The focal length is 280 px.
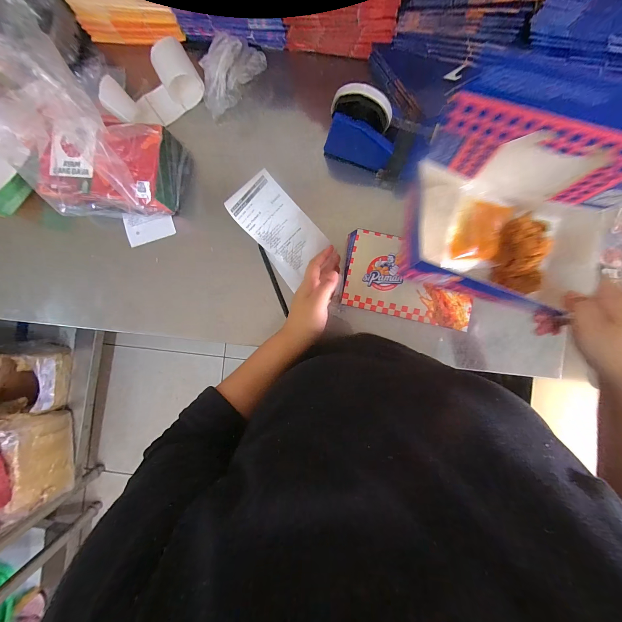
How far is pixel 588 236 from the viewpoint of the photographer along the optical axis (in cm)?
27.3

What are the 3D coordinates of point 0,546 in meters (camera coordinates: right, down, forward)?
(-1.051, 0.799, 0.938)

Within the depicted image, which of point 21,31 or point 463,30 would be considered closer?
point 463,30

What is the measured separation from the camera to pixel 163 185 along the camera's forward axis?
0.41 metres

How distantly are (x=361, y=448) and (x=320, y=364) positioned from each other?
9.8 cm

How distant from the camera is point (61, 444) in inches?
45.85

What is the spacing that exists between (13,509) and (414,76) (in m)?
1.74

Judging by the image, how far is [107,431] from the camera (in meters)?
1.41

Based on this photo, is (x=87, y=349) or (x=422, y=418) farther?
(x=87, y=349)

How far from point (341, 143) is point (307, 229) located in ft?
0.45

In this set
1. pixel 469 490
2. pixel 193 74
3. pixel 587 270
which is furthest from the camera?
pixel 193 74

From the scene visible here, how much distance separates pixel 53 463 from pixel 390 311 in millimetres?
1508

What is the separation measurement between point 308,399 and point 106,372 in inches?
56.88

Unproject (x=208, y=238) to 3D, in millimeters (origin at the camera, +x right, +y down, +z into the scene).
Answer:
(-173, -122, 465)

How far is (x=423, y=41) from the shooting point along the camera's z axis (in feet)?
1.31

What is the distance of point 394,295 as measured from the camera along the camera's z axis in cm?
38.4

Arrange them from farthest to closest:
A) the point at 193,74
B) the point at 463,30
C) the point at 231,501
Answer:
the point at 193,74
the point at 463,30
the point at 231,501

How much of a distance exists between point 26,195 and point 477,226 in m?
0.66

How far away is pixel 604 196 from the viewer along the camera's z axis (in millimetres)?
243

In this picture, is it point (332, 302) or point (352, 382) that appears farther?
point (332, 302)

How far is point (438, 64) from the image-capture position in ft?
1.36

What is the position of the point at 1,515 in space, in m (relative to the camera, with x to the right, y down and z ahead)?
(-1.099, 0.726, 0.982)

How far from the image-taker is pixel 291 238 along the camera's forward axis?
1.358 feet
